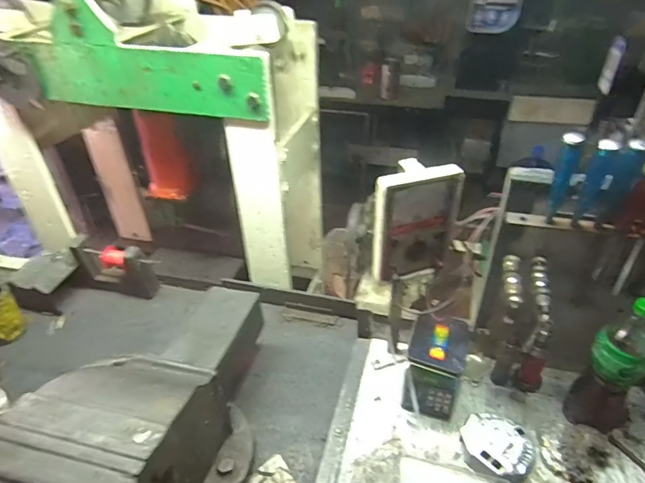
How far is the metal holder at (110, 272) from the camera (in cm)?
105.5
